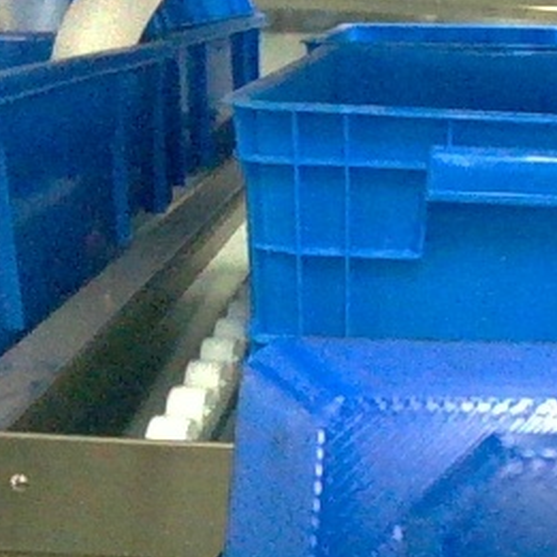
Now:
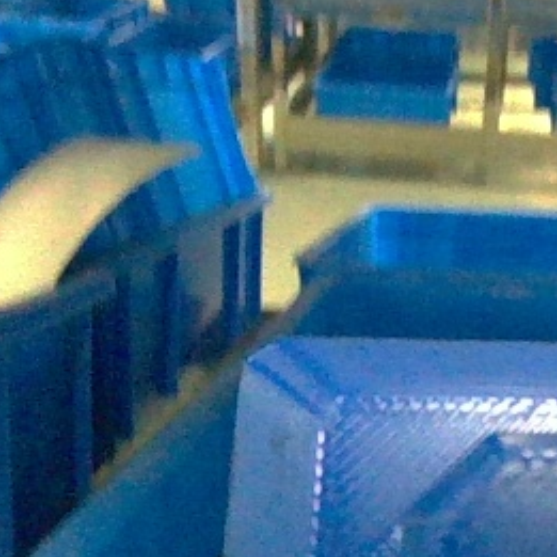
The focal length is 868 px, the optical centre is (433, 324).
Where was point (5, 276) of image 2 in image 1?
[97, 37]
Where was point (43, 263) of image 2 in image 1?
[124, 30]
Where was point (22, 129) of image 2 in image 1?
out of view
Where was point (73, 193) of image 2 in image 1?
out of view
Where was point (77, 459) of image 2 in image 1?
[157, 182]
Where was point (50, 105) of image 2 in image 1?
out of view
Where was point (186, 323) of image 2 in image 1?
[211, 110]
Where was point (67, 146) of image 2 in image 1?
out of view
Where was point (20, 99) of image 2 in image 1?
out of view
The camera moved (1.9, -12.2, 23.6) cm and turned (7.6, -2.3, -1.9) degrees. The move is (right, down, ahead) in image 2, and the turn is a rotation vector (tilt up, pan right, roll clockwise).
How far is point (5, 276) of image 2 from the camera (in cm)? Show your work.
Same point in image 1: (97, 37)
Lens distortion: small
Without the rotation = (97, 37) rotated by (-7.6, 2.3, 1.9) degrees = (155, 153)
Disparity in x = 155 − 5 = 150 px
Pixels from centre = 155 − 433 = -278 px
Depth = (focal length × move right − pixels from centre × move ahead) ÷ disparity = (868 × 1.9 − (-278) × 23.6) ÷ 150 = (1649.2 − (-6560.8)) ÷ 150 = 8210 ÷ 150 = 54.7 cm
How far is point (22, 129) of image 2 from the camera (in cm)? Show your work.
Same point in image 1: out of view, so can't triangulate
Depth by eye ≈ 63.7 cm
